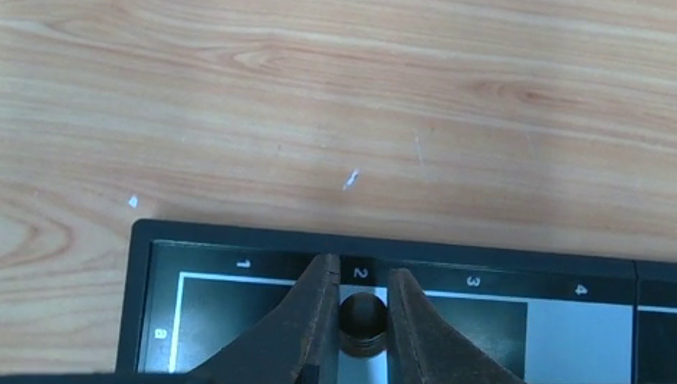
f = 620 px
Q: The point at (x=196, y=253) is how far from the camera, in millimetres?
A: That's 167 millimetres.
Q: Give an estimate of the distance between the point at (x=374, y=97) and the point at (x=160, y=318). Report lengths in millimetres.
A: My estimate is 90 millimetres.
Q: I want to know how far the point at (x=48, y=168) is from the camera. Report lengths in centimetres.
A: The point at (x=48, y=168) sits about 18.3 centimetres away.
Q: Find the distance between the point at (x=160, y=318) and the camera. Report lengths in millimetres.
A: 165 millimetres from the camera.
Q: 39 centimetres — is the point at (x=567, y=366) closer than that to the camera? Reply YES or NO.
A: YES.
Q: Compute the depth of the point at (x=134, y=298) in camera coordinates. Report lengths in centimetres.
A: Looks like 16.5 centimetres.
